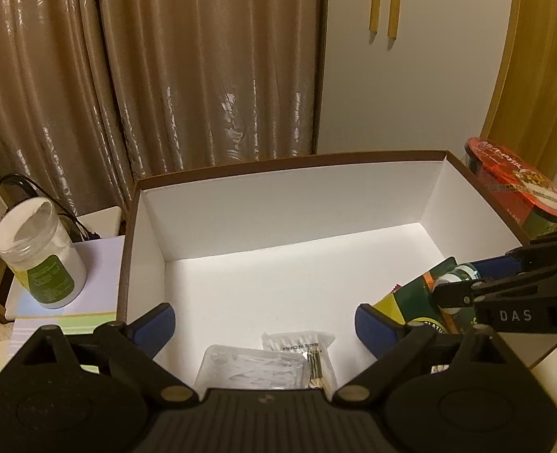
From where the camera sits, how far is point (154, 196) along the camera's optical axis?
0.261 metres

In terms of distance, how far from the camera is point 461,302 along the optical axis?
17.2 centimetres

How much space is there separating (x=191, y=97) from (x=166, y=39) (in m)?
0.269

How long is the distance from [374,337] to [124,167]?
49.42 inches

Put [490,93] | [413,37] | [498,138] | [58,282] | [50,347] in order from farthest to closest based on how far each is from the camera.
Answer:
[413,37]
[498,138]
[490,93]
[58,282]
[50,347]

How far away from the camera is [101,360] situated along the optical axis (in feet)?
0.255

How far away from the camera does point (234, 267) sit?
0.326m

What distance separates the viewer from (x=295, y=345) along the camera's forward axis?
0.798ft

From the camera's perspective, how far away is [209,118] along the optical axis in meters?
1.182

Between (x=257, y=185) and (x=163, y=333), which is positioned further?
(x=257, y=185)

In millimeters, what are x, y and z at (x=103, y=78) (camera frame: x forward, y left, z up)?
(867, 624, 542)

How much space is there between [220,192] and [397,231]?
0.233m

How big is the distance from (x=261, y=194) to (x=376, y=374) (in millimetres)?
237

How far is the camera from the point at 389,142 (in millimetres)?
790

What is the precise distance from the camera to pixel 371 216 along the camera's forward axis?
1.160 feet

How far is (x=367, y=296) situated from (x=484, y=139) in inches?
14.15

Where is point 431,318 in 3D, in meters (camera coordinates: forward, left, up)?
(0.199, -0.115, -0.068)

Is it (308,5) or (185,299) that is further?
(308,5)

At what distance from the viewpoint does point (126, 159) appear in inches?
43.96

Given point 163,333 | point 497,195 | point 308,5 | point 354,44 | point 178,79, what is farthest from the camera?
point 178,79

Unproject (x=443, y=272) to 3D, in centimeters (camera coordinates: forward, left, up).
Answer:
(22.0, -13.6, -3.7)

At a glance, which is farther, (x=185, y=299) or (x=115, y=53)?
(x=115, y=53)

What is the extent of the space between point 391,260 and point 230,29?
1.003 meters
